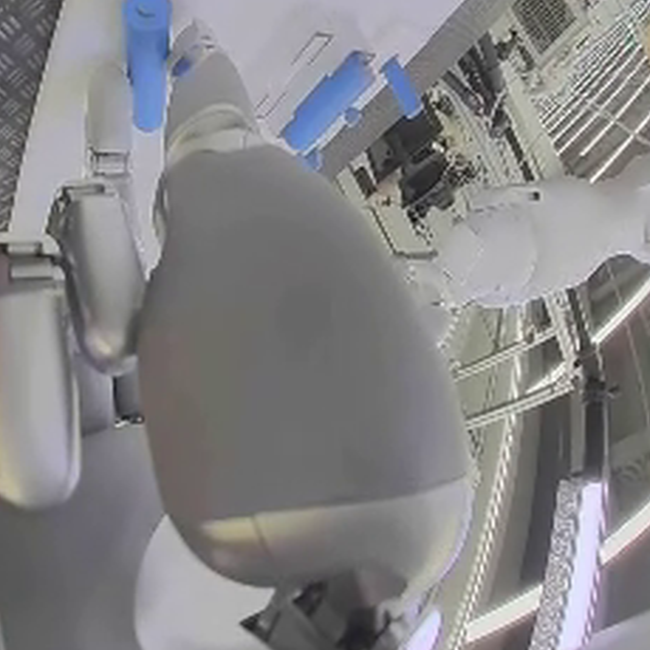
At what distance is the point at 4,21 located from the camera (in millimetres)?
59

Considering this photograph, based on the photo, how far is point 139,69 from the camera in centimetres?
9.6

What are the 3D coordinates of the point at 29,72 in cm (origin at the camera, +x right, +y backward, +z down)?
(-8.6, -7.9, -5.9)

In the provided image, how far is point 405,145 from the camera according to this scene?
1.905 meters

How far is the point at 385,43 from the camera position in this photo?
0.270m

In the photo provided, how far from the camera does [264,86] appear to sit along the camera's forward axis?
0.185m

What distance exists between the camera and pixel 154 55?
0.308ft

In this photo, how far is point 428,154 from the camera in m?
1.915

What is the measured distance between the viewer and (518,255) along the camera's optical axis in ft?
1.399

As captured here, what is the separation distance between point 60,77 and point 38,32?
17mm

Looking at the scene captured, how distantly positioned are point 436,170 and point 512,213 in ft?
5.376

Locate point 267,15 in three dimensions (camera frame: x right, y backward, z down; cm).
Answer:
(-1.8, -13.6, -10.1)

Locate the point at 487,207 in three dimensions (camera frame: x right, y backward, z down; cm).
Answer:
(20.2, -45.5, -9.9)

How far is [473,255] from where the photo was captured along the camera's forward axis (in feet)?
1.398
